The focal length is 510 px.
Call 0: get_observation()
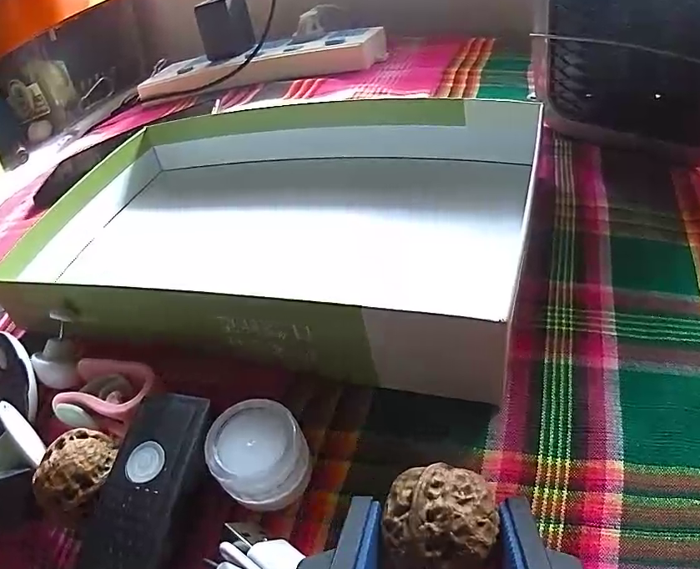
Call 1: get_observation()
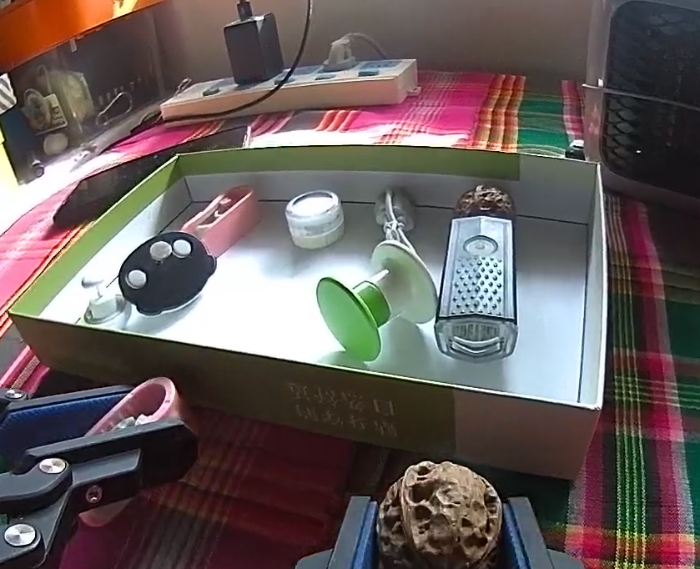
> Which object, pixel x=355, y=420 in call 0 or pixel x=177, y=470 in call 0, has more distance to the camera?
pixel x=355, y=420 in call 0
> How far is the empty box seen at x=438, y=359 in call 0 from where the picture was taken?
about 14 centimetres
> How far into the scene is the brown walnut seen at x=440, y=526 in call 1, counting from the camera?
about 9 centimetres
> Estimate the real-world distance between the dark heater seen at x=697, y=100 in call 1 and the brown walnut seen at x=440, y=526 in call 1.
about 23 centimetres
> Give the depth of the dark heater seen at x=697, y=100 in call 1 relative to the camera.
about 20 centimetres
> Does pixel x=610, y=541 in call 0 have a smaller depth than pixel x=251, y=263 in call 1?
yes
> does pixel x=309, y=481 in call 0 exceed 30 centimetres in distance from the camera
no
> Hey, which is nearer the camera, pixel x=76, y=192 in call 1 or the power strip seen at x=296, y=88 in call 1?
pixel x=76, y=192 in call 1
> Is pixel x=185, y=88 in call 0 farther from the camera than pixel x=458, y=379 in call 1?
yes
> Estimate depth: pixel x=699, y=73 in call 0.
about 19 centimetres
